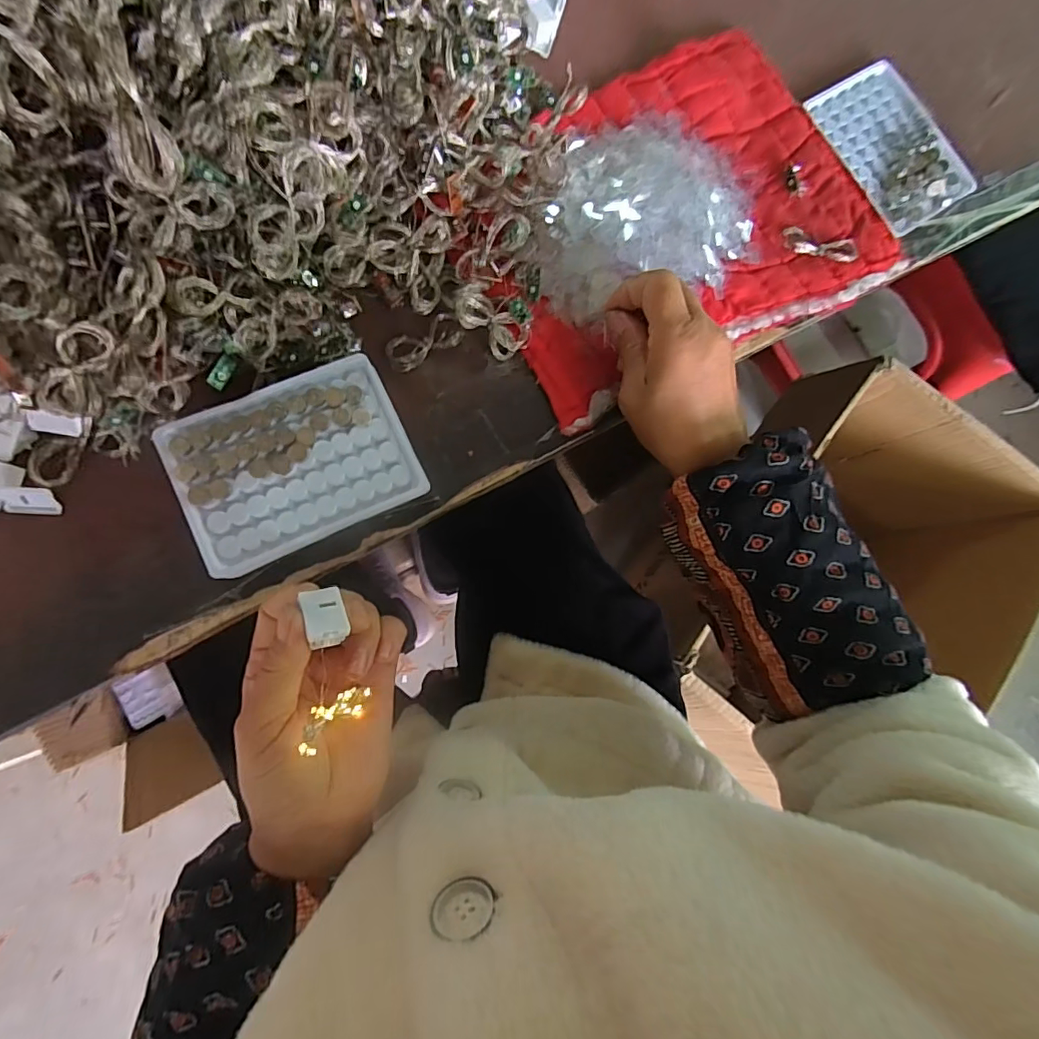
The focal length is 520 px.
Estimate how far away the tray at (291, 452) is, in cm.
31.7
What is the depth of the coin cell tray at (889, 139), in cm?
41.2
